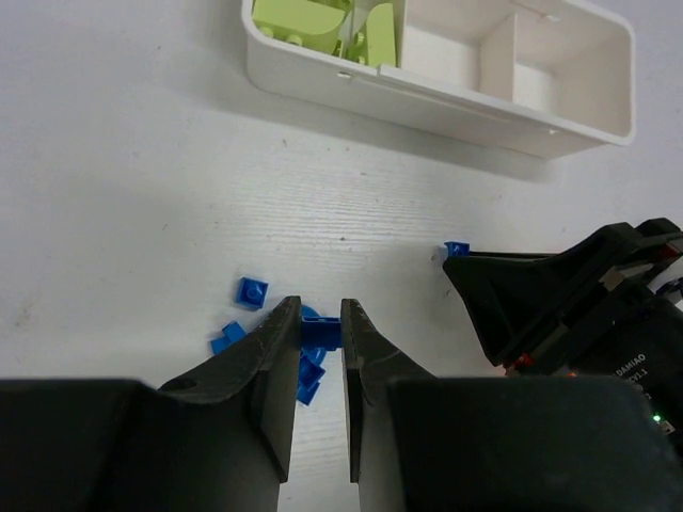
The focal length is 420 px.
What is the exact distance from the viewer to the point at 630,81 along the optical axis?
0.30 meters

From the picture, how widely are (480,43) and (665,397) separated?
0.904 feet

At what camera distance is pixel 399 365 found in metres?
0.09

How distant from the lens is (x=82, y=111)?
0.768ft

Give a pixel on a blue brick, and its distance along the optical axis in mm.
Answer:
(320,333), 155 mm

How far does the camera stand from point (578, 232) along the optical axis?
0.35 metres

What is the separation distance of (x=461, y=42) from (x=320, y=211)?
0.589 feet

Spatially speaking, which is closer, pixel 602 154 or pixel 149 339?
pixel 149 339

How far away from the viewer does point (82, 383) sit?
0.112ft

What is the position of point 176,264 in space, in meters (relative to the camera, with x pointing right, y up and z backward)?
(-0.098, -0.001, -0.243)

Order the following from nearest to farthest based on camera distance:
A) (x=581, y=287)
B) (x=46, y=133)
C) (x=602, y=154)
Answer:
(x=581, y=287) < (x=46, y=133) < (x=602, y=154)

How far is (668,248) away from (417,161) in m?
0.16

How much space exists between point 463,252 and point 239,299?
0.521ft

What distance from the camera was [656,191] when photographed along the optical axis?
389 mm

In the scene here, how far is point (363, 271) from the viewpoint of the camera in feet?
0.93

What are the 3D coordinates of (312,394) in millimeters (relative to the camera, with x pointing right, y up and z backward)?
(-20, -81, -256)

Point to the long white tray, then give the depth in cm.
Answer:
(448, 107), 26.1 cm

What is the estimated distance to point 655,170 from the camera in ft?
1.28
